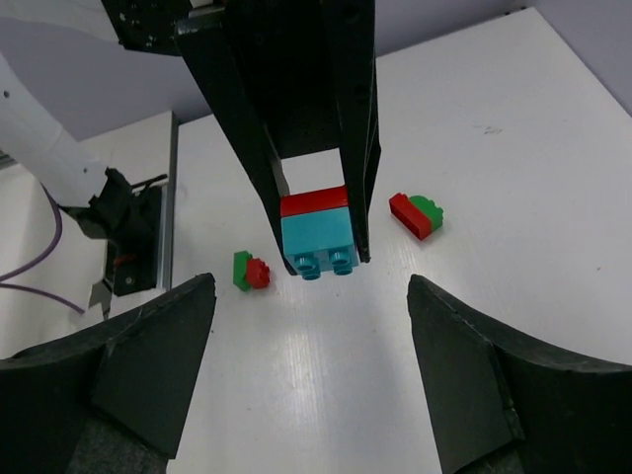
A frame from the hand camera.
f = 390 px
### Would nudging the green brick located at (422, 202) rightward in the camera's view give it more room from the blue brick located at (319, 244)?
yes

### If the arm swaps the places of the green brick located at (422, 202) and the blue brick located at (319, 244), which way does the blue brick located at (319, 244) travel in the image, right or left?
right

